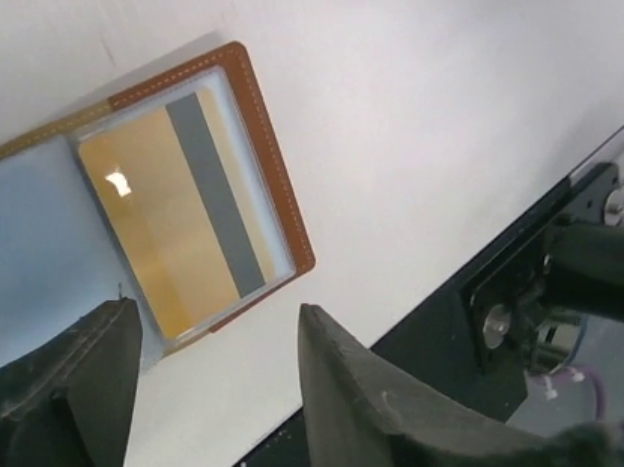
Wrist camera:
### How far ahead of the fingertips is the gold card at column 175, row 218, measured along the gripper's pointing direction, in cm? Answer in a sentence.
In the pointing direction, the distance still to close between the jaws and the gold card at column 175, row 218 is 6.7 centimetres.

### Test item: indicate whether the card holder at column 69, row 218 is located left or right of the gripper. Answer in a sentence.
To line up with the card holder at column 69, row 218, the gripper must shift left.

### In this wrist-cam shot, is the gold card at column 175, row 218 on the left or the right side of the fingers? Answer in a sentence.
Compared with the jaws, the gold card at column 175, row 218 is off to the left.

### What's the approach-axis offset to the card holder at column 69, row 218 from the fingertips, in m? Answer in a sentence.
Ignoring sideways offset, the card holder at column 69, row 218 is ahead of the fingertips along the tool axis by 0.054 metres.

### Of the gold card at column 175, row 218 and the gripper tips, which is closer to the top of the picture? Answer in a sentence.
The gold card at column 175, row 218 is closer to the top edge than the gripper tips.

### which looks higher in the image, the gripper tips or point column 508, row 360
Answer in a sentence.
In the image, the gripper tips appear higher than point column 508, row 360.

